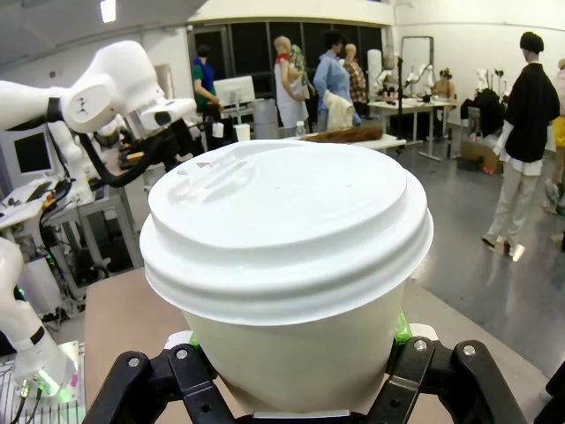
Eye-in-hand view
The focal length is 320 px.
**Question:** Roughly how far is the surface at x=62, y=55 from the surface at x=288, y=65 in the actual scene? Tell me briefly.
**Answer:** Roughly 4.63m in a straight line.

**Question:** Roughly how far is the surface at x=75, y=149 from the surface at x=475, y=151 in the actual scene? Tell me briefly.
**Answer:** Roughly 4.67m in a straight line.

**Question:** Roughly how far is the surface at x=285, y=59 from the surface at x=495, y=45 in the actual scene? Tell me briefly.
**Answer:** Roughly 4.15m in a straight line.

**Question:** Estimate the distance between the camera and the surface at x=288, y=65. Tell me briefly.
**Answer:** Estimated at 2.92m.

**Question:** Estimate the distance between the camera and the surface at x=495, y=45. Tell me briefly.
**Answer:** Approximately 4.15m.

